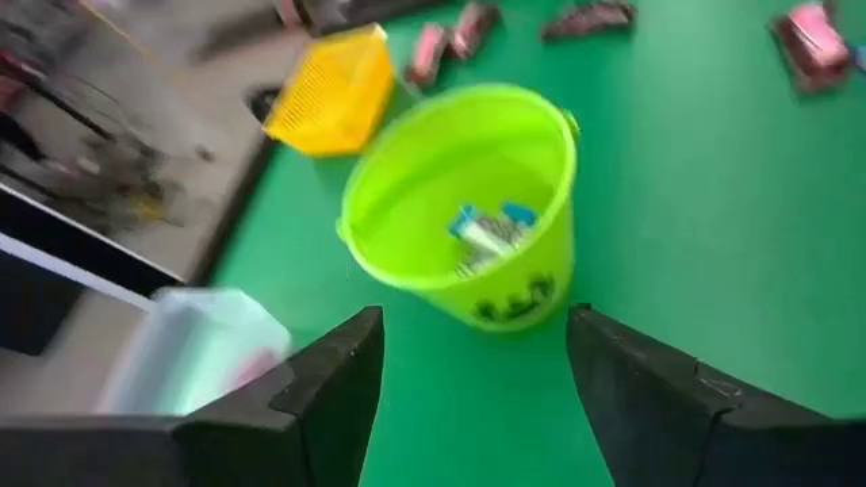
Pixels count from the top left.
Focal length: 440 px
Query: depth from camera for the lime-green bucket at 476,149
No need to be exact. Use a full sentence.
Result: Looking through the camera, the lime-green bucket at 476,149 is about 13 inches away.
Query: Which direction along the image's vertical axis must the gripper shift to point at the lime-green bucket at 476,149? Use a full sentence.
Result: Aiming the end effector at the lime-green bucket at 476,149 requires, in the camera image, a move up.
